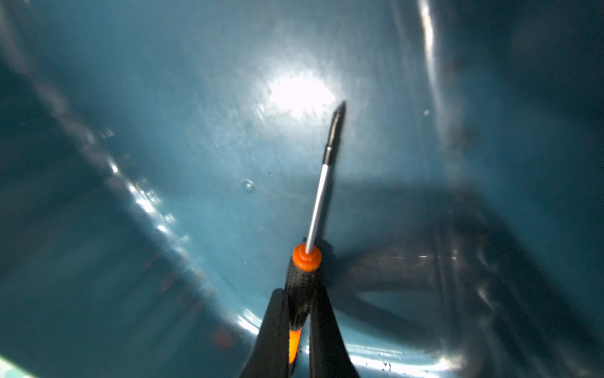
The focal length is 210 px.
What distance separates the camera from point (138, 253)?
11.0 centimetres

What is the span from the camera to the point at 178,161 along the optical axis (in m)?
0.085

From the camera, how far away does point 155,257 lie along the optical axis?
0.116 metres

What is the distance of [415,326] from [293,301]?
5.7 centimetres

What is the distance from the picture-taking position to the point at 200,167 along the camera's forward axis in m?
0.083

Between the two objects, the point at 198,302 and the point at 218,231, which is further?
the point at 198,302

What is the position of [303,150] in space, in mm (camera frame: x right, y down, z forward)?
(0, -12, 68)

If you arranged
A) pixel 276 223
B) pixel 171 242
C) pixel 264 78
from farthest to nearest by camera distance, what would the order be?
pixel 171 242, pixel 276 223, pixel 264 78

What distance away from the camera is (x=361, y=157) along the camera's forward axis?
0.207ft

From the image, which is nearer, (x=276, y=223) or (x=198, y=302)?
(x=276, y=223)

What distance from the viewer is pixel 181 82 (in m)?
0.066

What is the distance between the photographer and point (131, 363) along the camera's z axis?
4.09 inches

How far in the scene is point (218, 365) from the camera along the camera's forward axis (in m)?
0.134

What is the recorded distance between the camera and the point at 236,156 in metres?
0.076

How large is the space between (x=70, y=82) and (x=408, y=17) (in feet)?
0.376

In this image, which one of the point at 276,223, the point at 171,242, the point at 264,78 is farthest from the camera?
the point at 171,242

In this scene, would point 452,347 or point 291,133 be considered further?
point 452,347

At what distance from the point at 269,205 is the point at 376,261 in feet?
0.155

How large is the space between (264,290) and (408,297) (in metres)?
0.072

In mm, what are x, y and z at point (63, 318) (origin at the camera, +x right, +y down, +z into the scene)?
(-100, 50, 88)

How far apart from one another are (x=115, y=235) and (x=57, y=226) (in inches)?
0.80

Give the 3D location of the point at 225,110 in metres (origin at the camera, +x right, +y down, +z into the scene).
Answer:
(-0.025, -0.024, 0.068)

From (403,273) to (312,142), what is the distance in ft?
0.199
